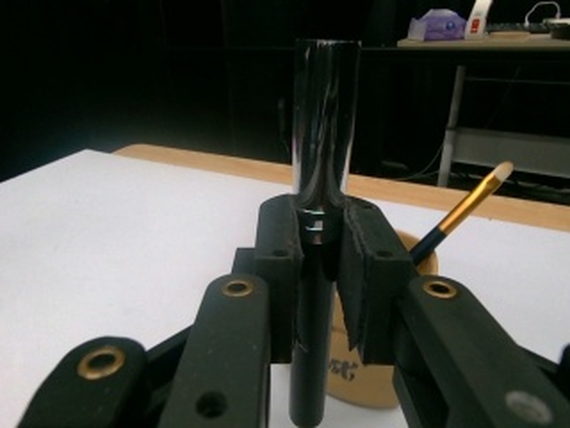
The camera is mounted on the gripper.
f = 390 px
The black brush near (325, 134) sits 3.2 inches from the camera.
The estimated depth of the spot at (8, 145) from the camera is 44.1 inches.
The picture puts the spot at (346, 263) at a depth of 3.4 inches.
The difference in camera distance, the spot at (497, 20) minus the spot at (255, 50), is 10.1 inches.
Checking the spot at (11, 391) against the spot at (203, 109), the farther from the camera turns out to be the spot at (203, 109).
